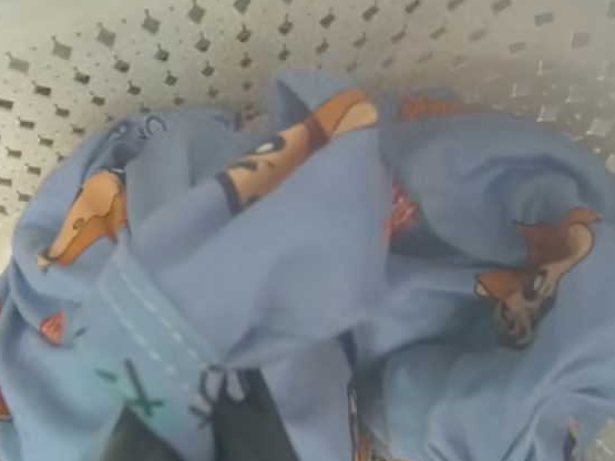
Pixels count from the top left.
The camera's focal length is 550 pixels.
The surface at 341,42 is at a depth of 0.15 m.
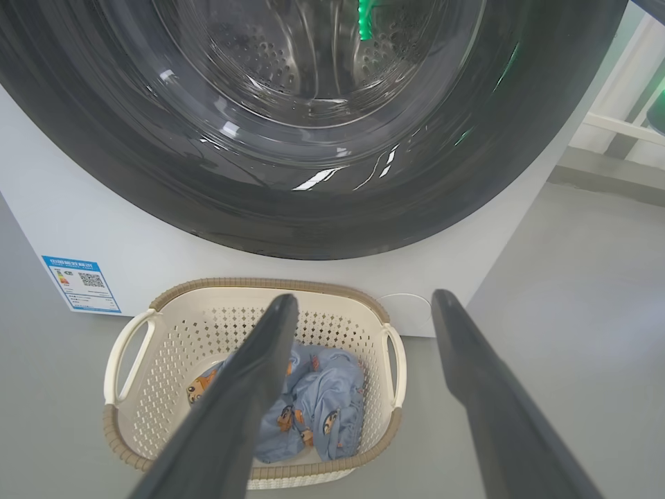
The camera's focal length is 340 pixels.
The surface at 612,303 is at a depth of 0.73 m.
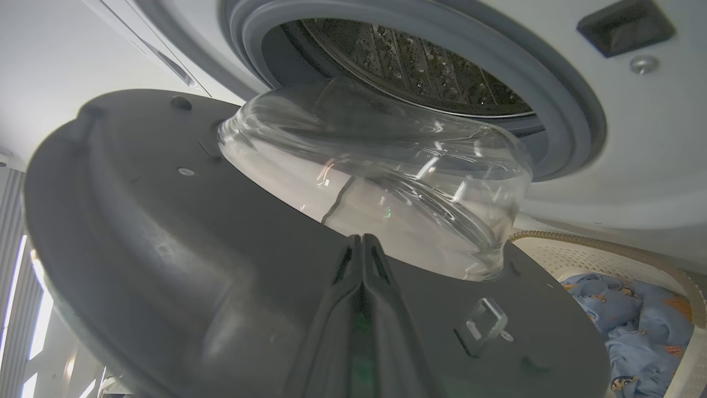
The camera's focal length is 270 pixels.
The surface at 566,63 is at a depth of 0.11 m.
